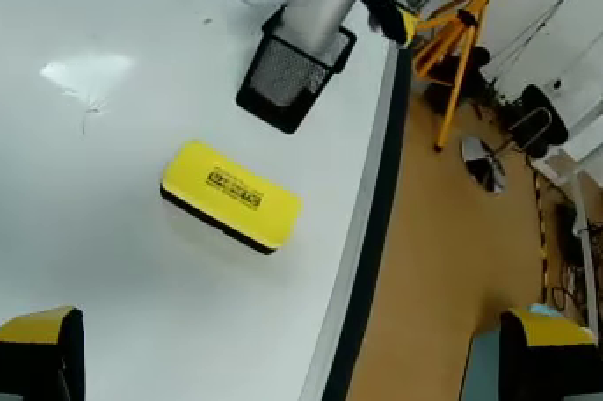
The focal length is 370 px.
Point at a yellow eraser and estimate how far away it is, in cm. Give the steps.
Position in the image: (206, 183)
Edges: (171, 164), (290, 231)
Span in pixels = √((290 - 171)² + (231 - 164)²) = 137 px
Physical span ≈ 10.8 cm
Depth = focal length × physical span / span in pixels = 370 × 10.8 / 137 = 29.2 cm
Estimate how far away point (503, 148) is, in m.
1.86
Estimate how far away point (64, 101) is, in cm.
29.7
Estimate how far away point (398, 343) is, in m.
1.14
